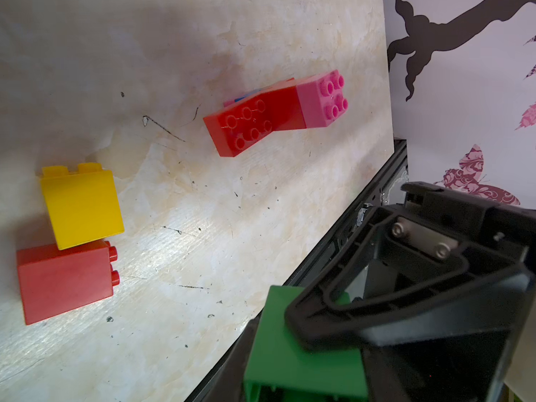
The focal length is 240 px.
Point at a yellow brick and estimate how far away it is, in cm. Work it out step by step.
Position in the image: (80, 194)
Opposite edges: (74, 173), (93, 240)
Span in the image = √((93 - 74)² + (240 - 173)²) = 70 px
True span ≈ 3.9 cm
Distance from the camera = focal length × true span / span in the image = 240 × 3.9 / 70 = 13.4 cm
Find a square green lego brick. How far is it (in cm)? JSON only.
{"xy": [319, 381], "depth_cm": 6.5}
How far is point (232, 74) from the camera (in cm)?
24.4
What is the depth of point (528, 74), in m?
0.485
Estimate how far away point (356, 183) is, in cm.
48.0
